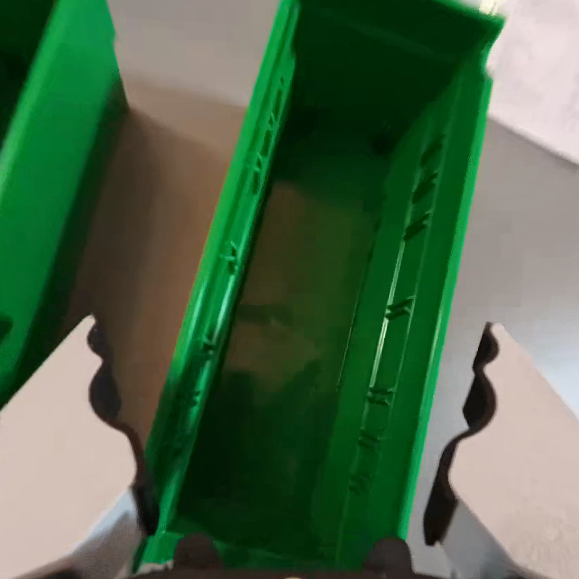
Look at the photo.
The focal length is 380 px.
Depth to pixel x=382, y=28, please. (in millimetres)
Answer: 218 millimetres
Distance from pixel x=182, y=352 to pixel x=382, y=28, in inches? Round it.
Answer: 8 inches
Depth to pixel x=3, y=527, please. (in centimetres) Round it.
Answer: 6 centimetres
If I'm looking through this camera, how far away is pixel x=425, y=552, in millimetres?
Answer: 230 millimetres
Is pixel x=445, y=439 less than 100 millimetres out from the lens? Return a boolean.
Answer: false
